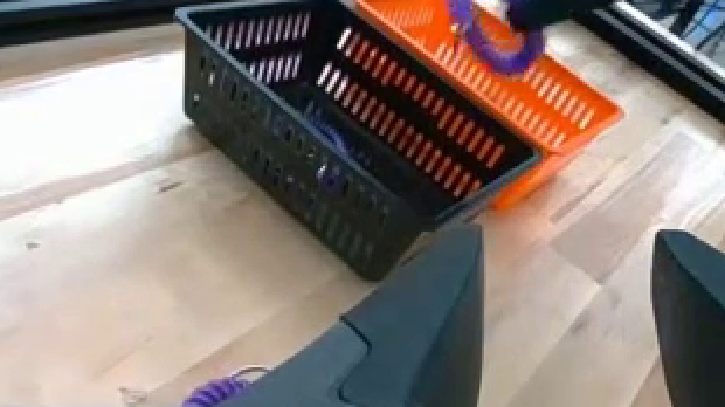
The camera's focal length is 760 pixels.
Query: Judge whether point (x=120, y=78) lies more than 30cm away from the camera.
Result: yes
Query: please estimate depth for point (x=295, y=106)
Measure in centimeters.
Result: 42.5cm
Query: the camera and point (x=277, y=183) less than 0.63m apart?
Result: yes
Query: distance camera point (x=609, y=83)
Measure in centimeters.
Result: 65.4cm
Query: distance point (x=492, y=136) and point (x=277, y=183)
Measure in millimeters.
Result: 112mm
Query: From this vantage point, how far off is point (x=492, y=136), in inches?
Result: 15.3in
